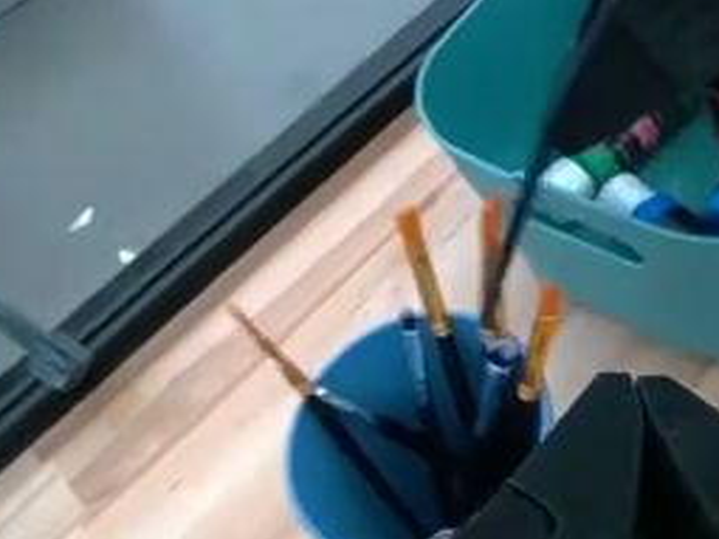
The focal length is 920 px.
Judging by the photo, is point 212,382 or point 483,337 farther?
point 212,382

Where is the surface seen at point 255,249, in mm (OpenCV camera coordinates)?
(-55, -11, 537)

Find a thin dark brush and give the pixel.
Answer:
(545, 131)

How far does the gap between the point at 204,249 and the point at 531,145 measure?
0.193 metres

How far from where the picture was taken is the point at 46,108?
2.372 m

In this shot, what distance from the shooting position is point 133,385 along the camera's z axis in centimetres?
51.1

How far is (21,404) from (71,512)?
2.55 inches

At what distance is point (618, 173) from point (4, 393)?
1.105 feet

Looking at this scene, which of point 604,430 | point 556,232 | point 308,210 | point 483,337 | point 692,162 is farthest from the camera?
point 308,210

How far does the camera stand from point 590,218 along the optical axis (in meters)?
0.323

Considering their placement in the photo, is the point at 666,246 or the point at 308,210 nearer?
the point at 666,246

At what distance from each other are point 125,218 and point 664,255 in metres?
1.820

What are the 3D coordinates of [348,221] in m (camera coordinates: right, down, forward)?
(-0.004, -0.027, 0.524)

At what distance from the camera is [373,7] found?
2166 mm

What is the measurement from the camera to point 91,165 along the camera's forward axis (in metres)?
2.179

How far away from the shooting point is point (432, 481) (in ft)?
1.088

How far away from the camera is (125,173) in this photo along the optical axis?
2.124 m

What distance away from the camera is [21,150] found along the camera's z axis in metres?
2.301

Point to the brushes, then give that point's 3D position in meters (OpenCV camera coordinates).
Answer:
(449,359), at (0.031, 0.030, 0.305)
